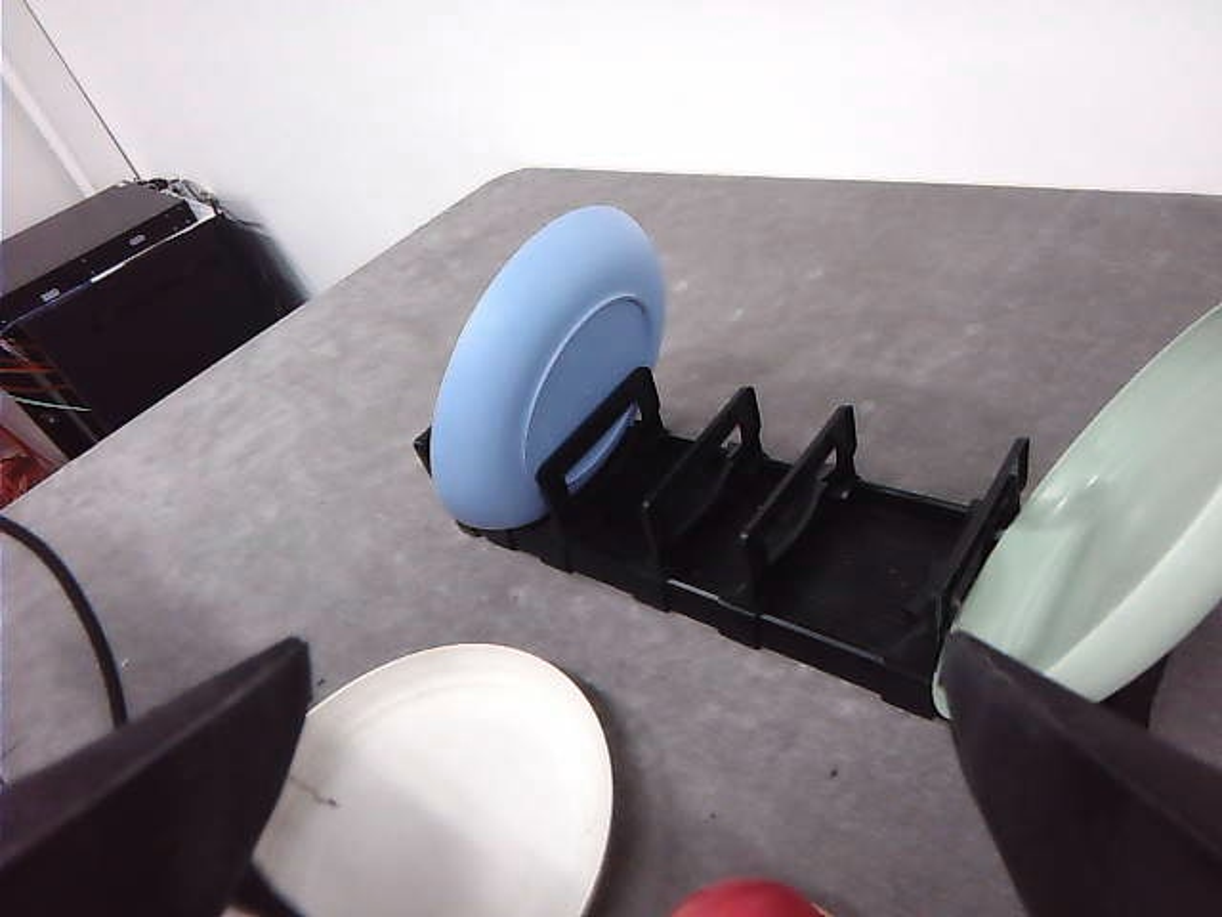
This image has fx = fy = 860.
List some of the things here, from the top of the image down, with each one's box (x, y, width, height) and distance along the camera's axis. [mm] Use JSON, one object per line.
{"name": "black computer case", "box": [0, 183, 300, 274], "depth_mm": 1656}
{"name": "blue plate", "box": [430, 206, 234, 323], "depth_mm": 432}
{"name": "light green plate", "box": [955, 306, 267, 395], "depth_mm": 344}
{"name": "black dish rack", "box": [464, 367, 565, 349], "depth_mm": 461}
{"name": "white plate", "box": [256, 644, 357, 273], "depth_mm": 424}

